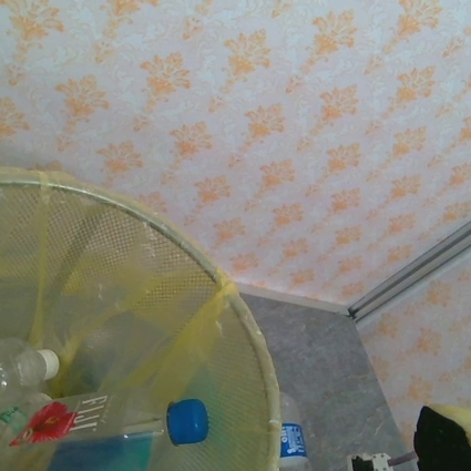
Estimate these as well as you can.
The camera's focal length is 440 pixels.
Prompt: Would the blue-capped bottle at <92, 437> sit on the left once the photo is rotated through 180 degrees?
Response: no

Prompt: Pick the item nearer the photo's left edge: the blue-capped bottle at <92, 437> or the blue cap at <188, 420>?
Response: the blue-capped bottle

